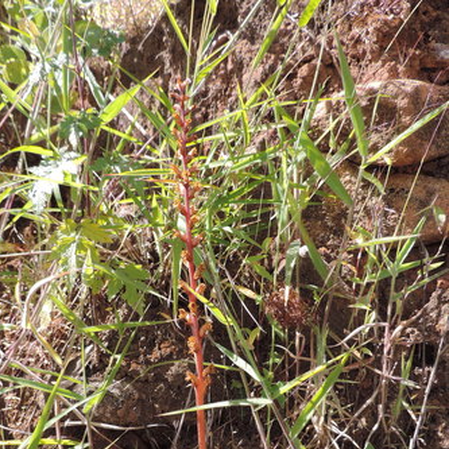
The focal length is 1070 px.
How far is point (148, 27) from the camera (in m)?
1.039
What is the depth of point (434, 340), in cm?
85.0
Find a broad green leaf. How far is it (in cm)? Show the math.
Pixel: (352, 103)
Opposite edges: (336, 35), (366, 158)
Span in pixels = √((366 - 336)² + (158 - 35)²) = 127 px
Real span ≈ 9.4 cm
Distance from the camera = focal length × real span / span in pixels = 1070 × 9.4 / 127 = 79.2 cm
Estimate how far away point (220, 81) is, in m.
0.981
